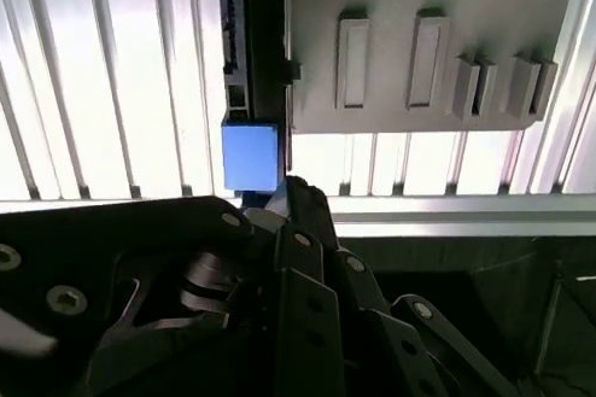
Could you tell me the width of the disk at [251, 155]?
2.1 cm

